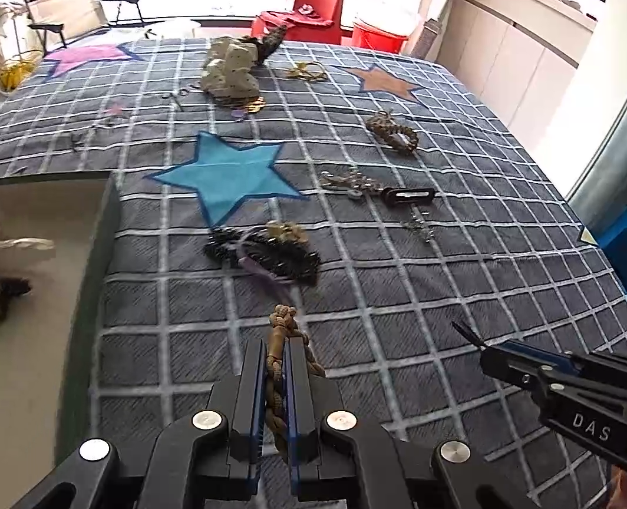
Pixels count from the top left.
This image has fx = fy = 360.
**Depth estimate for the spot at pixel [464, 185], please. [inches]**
14.5in

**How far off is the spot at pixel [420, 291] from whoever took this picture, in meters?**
0.264m

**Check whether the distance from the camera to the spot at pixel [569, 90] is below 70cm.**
nope

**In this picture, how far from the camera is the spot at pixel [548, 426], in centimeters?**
12.4cm

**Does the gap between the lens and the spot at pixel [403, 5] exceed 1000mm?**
yep

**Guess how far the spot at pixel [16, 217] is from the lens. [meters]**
0.223m

